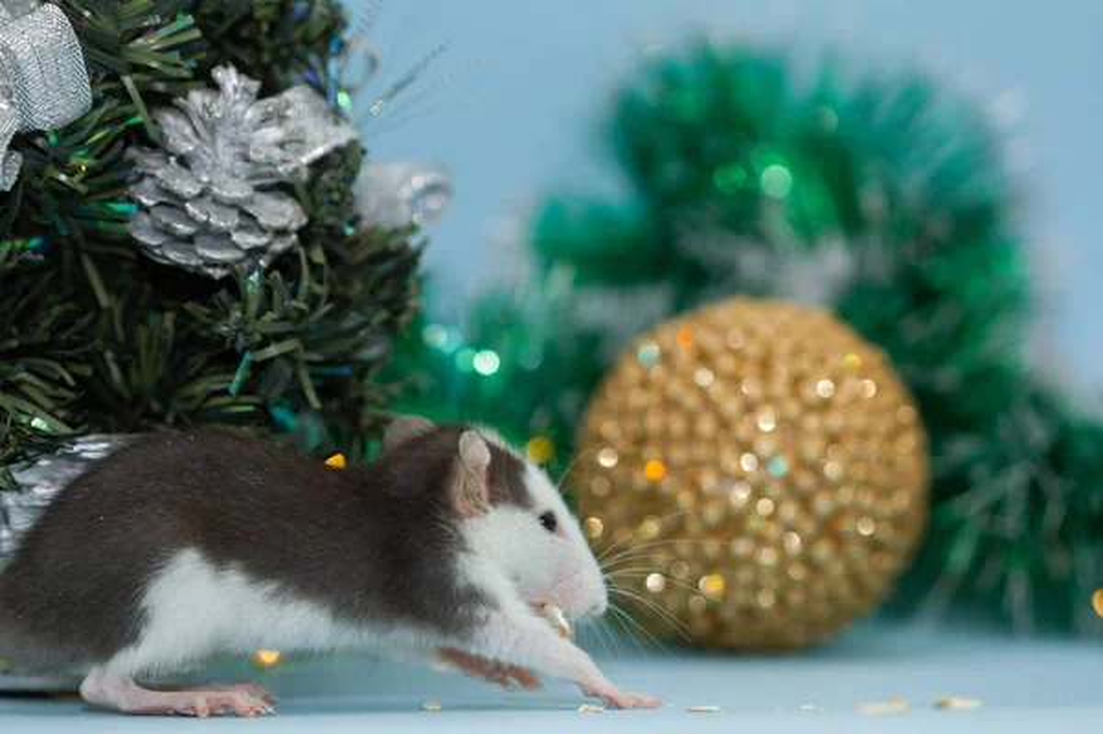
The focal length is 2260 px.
Query: How wide does the hand have to open to take the gold glitter ornament ball?
a. 8.0 cm
b. 16.9 cm
Result: a
Query: How broad is the silver glitter pine cone?
a. 2.1 cm
b. 9.2 cm
c. 19.5 cm
d. 4.4 cm
Result: d
Query: What's nearer the camera in this picture, the silver glitter pine cone or the gold glitter ornament ball?
a. the silver glitter pine cone
b. the gold glitter ornament ball
Result: a
Query: What's the as-the-crow-flies distance from the gold glitter ornament ball at 752,475 to the silver glitter pine cone at 230,175?
a. 8.2 cm
b. 14.7 cm
Result: b
